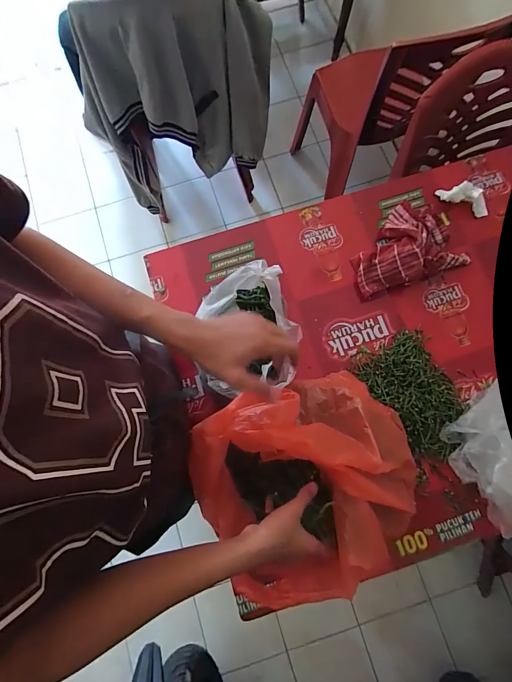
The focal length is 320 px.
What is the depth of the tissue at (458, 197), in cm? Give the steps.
Edges: (436, 190), (488, 214)
Real size ≈ 13.7 cm
Apparent size = √((488 − 436)² + (214 − 190)²) = 57 px
Depth = focal length × real size ÷ apparent size = 320 × 13.7 ÷ 57 = 76.9 cm
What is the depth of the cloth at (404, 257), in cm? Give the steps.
Edges: (359, 294), (469, 256)
Real size ≈ 26.3 cm
Apparent size = √((469 − 359)² + (294 − 256)²) = 116 px
Depth = focal length × real size ÷ apparent size = 320 × 26.3 ÷ 116 = 72.6 cm
